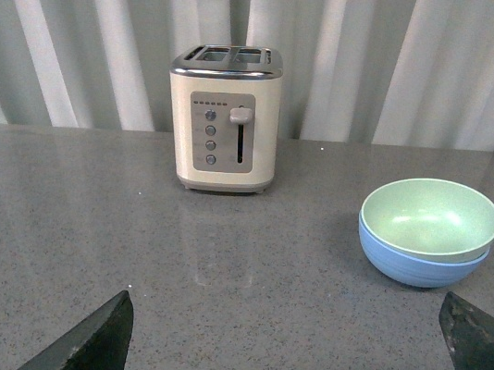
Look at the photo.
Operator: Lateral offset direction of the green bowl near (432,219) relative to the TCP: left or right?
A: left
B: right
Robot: B
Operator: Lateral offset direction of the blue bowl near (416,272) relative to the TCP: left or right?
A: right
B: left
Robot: A
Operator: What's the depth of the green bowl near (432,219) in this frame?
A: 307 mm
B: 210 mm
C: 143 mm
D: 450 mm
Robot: D
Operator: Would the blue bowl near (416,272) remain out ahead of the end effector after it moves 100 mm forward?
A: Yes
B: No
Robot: A
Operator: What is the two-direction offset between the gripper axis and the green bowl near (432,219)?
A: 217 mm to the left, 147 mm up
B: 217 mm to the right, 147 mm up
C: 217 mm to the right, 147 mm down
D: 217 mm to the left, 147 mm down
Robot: C
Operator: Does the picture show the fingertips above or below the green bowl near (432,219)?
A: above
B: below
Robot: B
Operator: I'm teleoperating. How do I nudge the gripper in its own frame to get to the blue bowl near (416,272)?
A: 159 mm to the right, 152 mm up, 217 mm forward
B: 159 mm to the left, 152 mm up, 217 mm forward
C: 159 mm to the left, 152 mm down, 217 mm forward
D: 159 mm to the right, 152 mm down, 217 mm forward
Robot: D
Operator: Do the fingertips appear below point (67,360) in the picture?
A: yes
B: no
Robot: B
